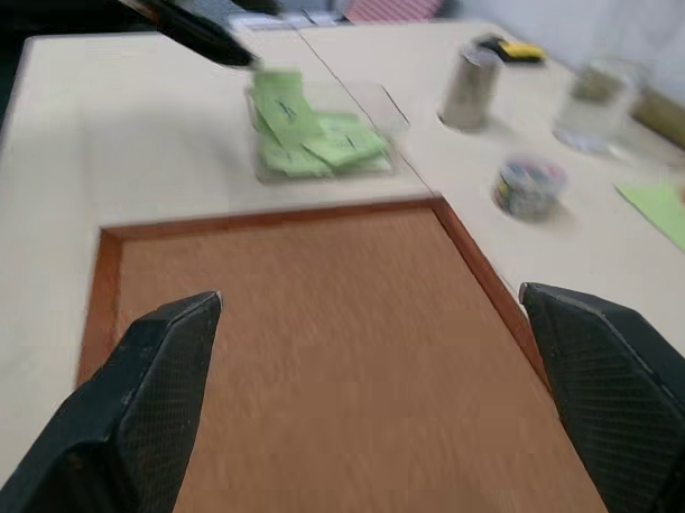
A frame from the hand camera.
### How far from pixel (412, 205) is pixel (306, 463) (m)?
0.239m

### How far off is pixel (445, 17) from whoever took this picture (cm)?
96.0cm

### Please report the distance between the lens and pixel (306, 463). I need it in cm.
22.5cm

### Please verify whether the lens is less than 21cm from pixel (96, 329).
no

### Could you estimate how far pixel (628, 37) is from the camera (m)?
0.463m

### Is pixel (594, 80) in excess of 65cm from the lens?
no

